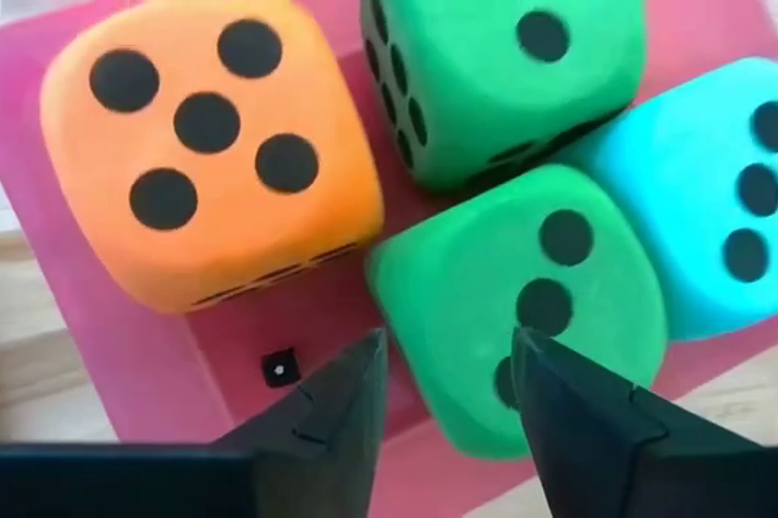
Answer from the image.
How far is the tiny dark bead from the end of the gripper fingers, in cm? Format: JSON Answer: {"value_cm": 11.4}
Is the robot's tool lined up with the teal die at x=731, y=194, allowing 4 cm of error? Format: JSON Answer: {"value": false}
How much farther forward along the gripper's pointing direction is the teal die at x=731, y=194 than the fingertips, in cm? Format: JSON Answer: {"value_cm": 4.7}
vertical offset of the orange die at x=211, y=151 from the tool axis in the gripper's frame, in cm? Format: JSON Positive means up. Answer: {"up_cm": 4.1}
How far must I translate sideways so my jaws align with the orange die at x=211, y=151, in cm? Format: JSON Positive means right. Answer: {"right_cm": -6.2}
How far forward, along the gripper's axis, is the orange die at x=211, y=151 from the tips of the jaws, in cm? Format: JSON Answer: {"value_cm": 2.7}
